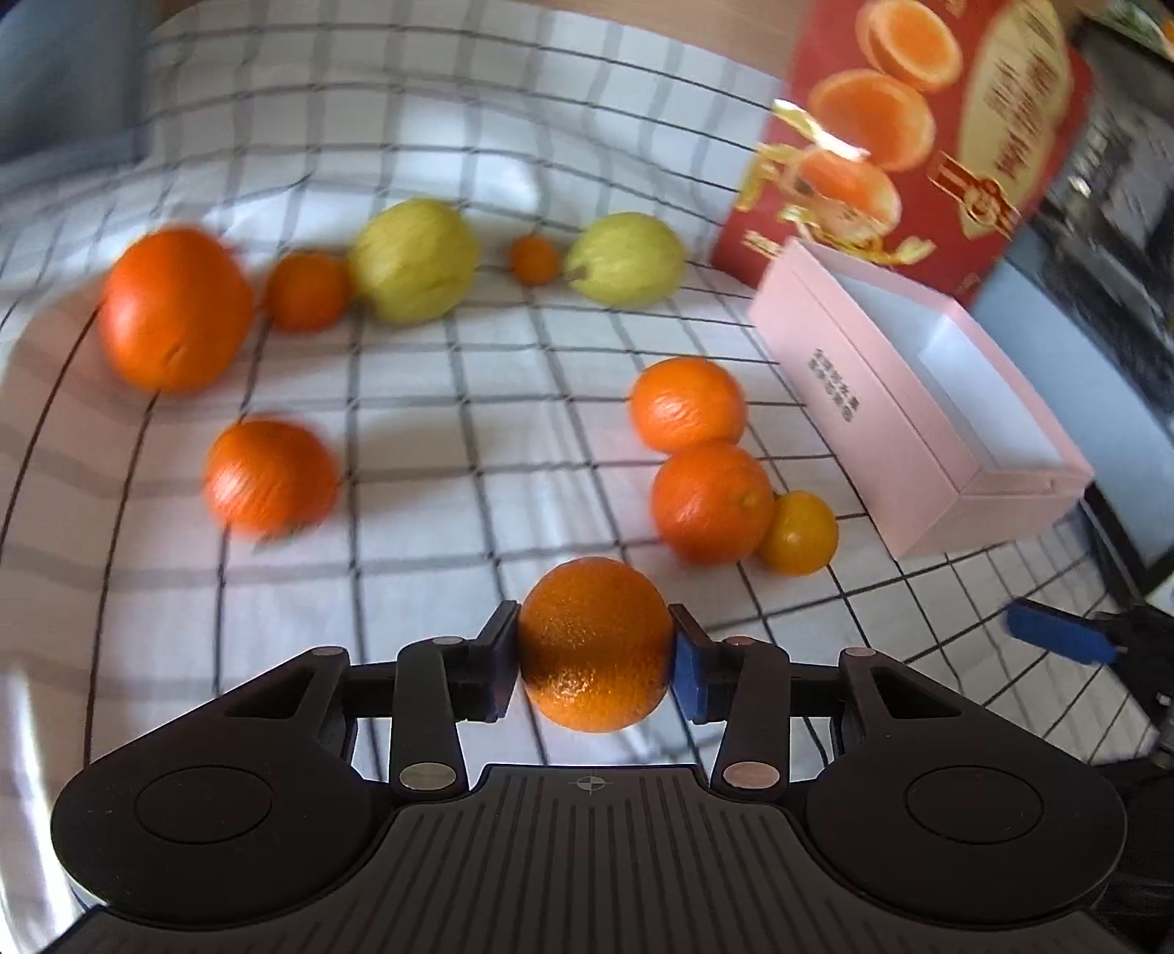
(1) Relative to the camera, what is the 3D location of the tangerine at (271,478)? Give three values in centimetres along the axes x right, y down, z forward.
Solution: (-9.2, -0.2, 14.1)
